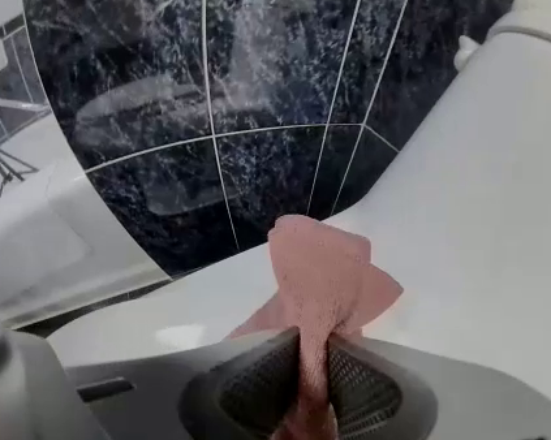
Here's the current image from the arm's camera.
Please compute the straight-line distance between the spot at (x=318, y=147) and the spot at (x=444, y=176). [m] Use a full sentence.
The distance from the spot at (x=318, y=147) to the spot at (x=444, y=176) is 0.340 m.
depth of the spot at (x=318, y=147) relative to the spot at (x=403, y=193), how much more
[m] Use a full sentence.
From the camera, the spot at (x=318, y=147) is more distant than the spot at (x=403, y=193) by 0.262 m.
I want to know how far the spot at (x=173, y=223) is from the camera. [m] Use a full sentence.
The distance between the lens and the spot at (x=173, y=223) is 0.436 m.
Kindly provide the distance between the spot at (x=164, y=110) and the spot at (x=461, y=87). [m] Use a full sentence.
The spot at (x=164, y=110) and the spot at (x=461, y=87) are 0.360 m apart.
Distance from the spot at (x=173, y=223) to the spot at (x=417, y=341) (m)? Use a full sentence.
Going straight from the spot at (x=417, y=341) to the spot at (x=173, y=223) covers 0.484 m.
